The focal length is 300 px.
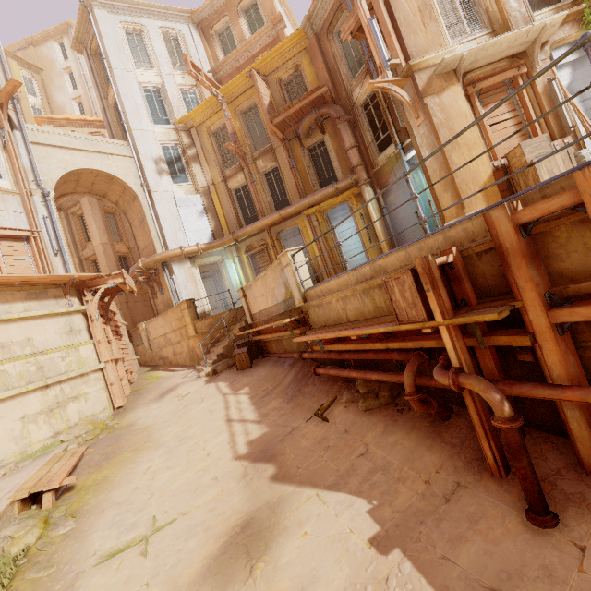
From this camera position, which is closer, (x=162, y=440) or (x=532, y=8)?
(x=162, y=440)

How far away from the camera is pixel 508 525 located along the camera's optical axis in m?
2.86

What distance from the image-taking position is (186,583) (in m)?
3.53

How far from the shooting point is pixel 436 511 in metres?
3.28

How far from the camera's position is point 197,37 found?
19984 millimetres

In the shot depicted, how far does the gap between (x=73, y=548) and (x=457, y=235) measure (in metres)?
7.22

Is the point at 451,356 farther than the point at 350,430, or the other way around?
the point at 350,430

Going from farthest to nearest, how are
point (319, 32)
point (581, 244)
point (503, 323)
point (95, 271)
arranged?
point (95, 271)
point (319, 32)
point (503, 323)
point (581, 244)

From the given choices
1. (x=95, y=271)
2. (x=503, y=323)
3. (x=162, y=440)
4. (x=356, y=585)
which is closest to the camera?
(x=356, y=585)

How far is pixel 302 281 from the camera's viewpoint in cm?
753

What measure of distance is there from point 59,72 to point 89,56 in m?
24.6

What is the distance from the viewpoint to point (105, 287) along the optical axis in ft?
36.6

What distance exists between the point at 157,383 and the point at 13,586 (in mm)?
9236

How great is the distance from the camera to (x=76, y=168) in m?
14.9

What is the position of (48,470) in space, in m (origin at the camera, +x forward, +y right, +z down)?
(6.43, -5.37, 3.81)

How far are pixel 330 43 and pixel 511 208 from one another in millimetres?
16250

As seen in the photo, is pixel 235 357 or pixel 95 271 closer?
pixel 235 357

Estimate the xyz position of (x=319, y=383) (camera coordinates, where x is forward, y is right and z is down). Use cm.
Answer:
(693, 57, 207)

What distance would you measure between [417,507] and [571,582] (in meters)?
1.33

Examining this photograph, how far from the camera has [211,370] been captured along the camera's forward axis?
10922 millimetres

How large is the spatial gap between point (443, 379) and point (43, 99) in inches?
2000

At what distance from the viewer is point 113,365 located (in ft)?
36.7

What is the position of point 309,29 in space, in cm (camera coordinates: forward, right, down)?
(1490, 72, -1343)
